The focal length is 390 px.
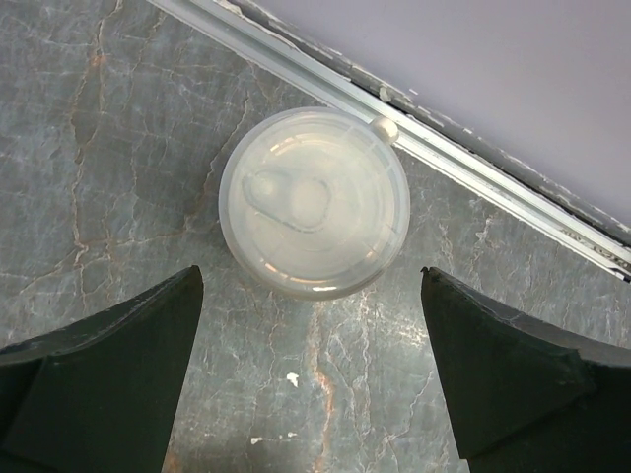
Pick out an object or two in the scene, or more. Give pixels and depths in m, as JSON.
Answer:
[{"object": "pale-lidded can", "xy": [314, 215], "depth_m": 0.129}, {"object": "tabletop", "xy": [118, 148], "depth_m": 0.252}]

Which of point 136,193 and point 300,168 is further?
point 136,193

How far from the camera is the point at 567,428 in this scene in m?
0.07

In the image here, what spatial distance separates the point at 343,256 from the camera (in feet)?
0.43

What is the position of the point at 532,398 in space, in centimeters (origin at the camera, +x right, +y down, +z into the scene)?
(4.3, 3.2, 7.5)

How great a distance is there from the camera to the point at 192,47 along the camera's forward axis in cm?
26.3

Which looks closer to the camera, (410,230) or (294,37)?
(410,230)

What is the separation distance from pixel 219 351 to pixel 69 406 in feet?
0.64

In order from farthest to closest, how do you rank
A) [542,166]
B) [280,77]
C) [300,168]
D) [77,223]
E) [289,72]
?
[542,166]
[289,72]
[280,77]
[77,223]
[300,168]

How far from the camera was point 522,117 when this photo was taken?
303mm

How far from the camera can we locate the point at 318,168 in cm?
13.0

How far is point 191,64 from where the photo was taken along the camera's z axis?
262 mm

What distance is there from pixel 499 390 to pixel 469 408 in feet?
0.07

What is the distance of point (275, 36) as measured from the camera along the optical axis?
0.32 metres

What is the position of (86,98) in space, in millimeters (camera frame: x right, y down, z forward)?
(-150, -91, 249)

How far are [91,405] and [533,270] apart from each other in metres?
0.32

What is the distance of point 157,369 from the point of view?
0.351 feet

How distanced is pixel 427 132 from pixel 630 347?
0.817 ft
